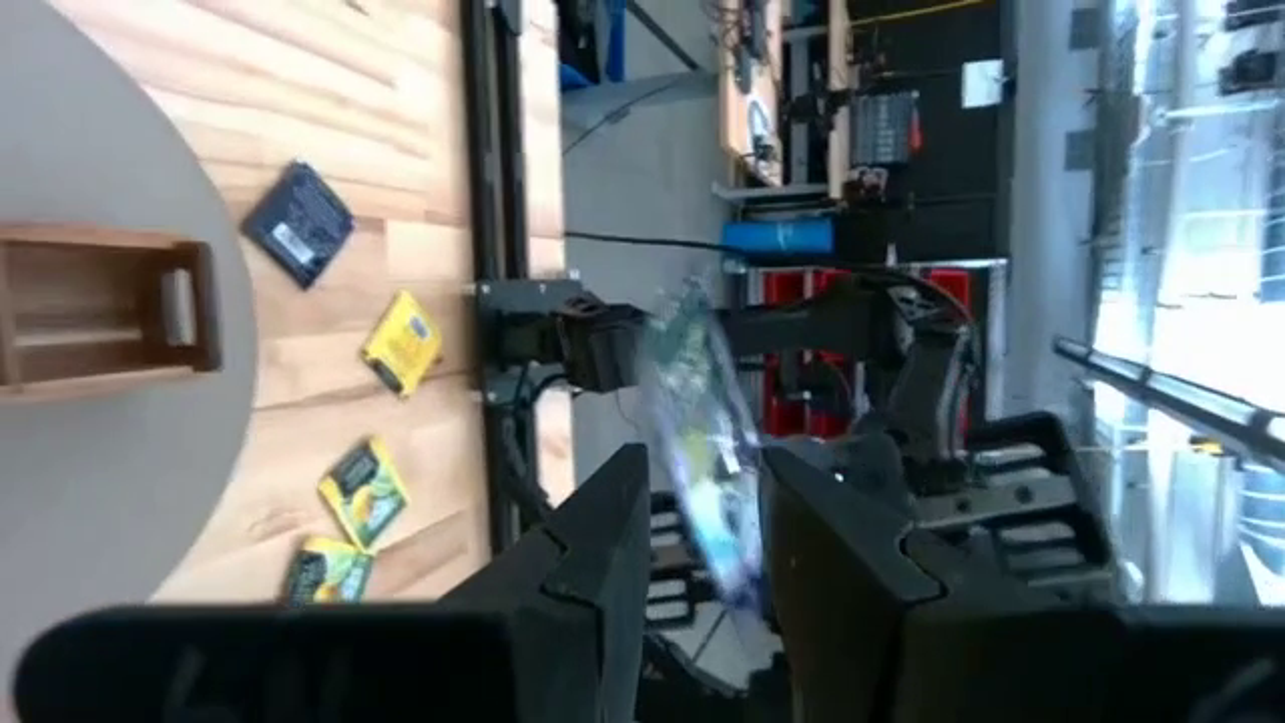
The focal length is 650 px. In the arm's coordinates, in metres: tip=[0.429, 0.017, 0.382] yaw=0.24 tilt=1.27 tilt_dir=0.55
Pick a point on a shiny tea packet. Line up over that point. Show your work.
Shiny tea packet: at (701, 434)
Where the gripper would land: left of the picture
Offset right in the picture ~ 0.021 m
Offset up in the picture ~ 0.004 m
Picture right, in the arm's axes = (cos(yaw), sin(yaw)) = (cos(0.24), sin(0.24)) = (0.971, 0.238)
Picture up, in the arm's axes = (-sin(yaw), cos(yaw)) = (-0.238, 0.971)
Move = offset right * picture right + offset up * picture up = 0.021 * (0.971, 0.238) + 0.004 * (-0.238, 0.971) = (0.019, 0.009) m
New position = tip + move = (0.429, 0.017) + (0.019, 0.009) = (0.448, 0.026) m
Distance to move = sqrt(0.019**2 + 0.009**2) = 0.021 m
Lined up before the move (within 0.02 m)? 0.021 >= 0.02, so no
